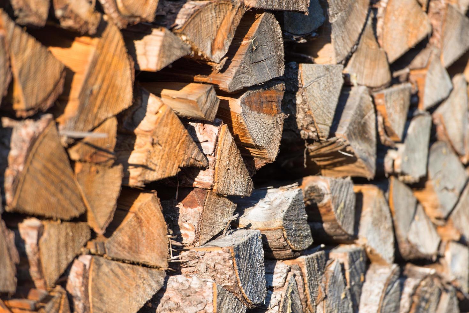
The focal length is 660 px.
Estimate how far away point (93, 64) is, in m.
0.78
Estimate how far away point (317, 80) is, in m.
1.13
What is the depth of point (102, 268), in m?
0.82
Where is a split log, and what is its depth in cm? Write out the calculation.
Pixel: (240, 57)
Edge pixels: (166, 79), (282, 39)
Size in the image = sqrt((282 - 166)^2 + (79 - 39)^2) = 123 px
Real size ≈ 18.0 cm
Distance from the camera = focal length * real size / size in the image = 660 * 18.0 / 123 = 96.6 cm
